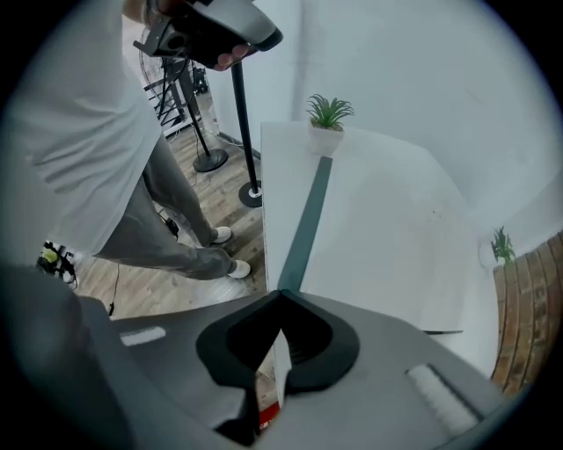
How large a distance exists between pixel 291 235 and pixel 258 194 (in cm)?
102.6

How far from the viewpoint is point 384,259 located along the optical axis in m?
0.120

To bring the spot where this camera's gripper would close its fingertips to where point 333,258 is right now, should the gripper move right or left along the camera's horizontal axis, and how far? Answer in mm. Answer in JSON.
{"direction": "right", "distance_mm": 58}

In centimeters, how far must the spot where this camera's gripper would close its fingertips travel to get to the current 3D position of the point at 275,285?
0.8

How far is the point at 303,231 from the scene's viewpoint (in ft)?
0.453

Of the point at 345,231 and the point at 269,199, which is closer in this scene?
the point at 345,231

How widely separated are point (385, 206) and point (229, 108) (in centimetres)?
170.2

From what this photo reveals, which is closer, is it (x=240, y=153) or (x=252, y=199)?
(x=252, y=199)

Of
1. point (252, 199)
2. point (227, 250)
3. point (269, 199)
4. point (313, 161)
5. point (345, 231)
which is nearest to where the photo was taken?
point (345, 231)

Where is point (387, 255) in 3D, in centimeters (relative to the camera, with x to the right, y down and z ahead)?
(11.8, 3.4, 12.2)

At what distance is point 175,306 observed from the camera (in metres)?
0.721

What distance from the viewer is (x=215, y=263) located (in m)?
0.598

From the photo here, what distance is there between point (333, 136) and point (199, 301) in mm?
1081

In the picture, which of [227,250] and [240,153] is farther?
[240,153]

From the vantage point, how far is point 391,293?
0.340 ft

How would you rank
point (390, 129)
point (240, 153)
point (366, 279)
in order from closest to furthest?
1. point (366, 279)
2. point (390, 129)
3. point (240, 153)

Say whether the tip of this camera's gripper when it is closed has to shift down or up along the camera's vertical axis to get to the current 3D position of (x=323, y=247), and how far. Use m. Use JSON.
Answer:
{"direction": "up", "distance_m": 0.030}

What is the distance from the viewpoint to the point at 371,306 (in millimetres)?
100

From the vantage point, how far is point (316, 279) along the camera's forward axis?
0.369 ft

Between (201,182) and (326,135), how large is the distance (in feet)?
4.551

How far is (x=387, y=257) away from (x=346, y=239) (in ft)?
0.177

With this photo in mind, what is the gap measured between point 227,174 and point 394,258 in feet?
4.669

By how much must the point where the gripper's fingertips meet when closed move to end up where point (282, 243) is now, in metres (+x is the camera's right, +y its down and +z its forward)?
(0.009, -0.034, 0.027)

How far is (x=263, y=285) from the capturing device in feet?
2.682

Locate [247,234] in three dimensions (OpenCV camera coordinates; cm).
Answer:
(-24.2, 7.2, 96.3)

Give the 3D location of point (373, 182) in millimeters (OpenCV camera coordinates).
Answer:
(141, -64, 174)

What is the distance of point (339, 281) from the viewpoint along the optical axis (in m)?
0.111
